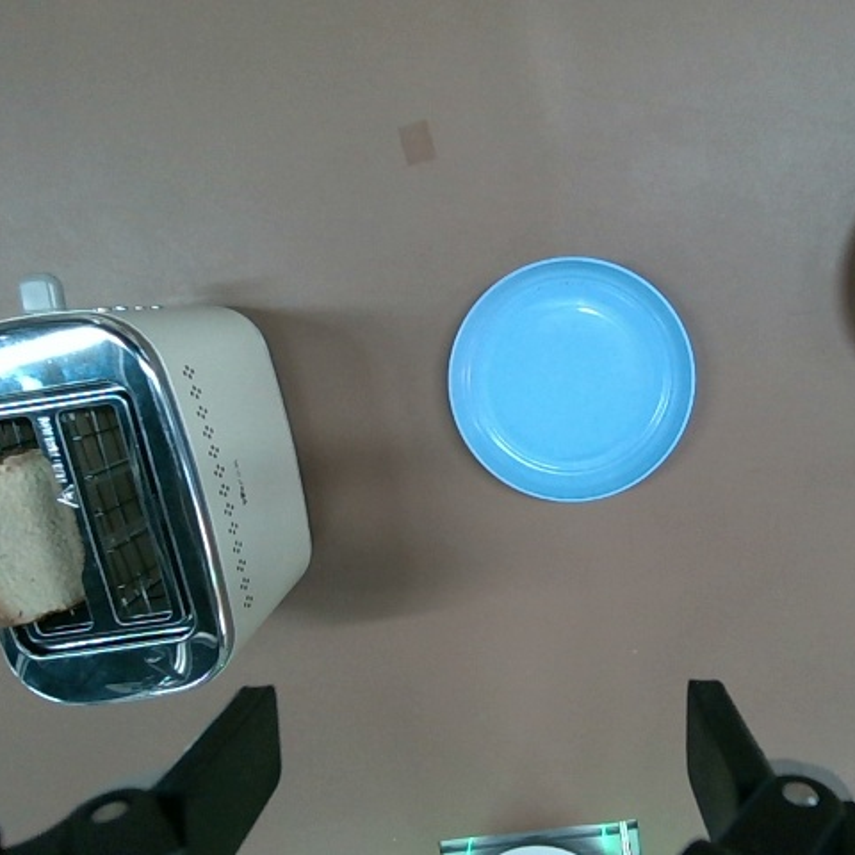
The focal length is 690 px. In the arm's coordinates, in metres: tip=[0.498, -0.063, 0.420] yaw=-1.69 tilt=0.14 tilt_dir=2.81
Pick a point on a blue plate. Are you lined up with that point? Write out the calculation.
Blue plate: pixel (570, 357)
Spot straight below the gripper: (532, 397)
Gap right in the image: about 0.031 m
Gap up in the image: about 0.033 m
Image right, in the arm's axes = (cos(yaw), sin(yaw)) = (cos(-1.69), sin(-1.69)) = (-0.119, -0.993)
Image up, in the arm's axes = (-sin(yaw), cos(yaw)) = (0.993, -0.119)
Move = gap right * image right + gap up * image up = 0.031 * (-0.119, -0.993) + 0.033 * (0.993, -0.119) = (0.029, -0.035) m
New position = tip + move = (0.498, -0.063) + (0.029, -0.035) = (0.527, -0.098) m
Distance to move = sqrt(0.029^2 + (-0.035)^2) = 0.045 m
Lined up (within 0.02 m)? 0.045 >= 0.02, so no
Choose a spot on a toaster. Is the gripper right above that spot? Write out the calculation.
Toaster: pixel (152, 405)
Spot straight below the gripper: (532, 397)
Gap right in the image: about -0.221 m
Gap up in the image: about 0.030 m
Image right, in the arm's axes = (cos(yaw), sin(yaw)) = (cos(-1.69), sin(-1.69)) = (-0.119, -0.993)
Image up, in the arm's axes = (-sin(yaw), cos(yaw)) = (0.993, -0.119)
Move = gap right * image right + gap up * image up = -0.221 * (-0.119, -0.993) + 0.030 * (0.993, -0.119) = (0.056, 0.216) m
New position = tip + move = (0.498, -0.063) + (0.056, 0.216) = (0.554, 0.153) m
Distance to move = sqrt(0.056^2 + 0.216^2) = 0.223 m
Lined up (within 0.02 m)? 0.223 >= 0.02, so no
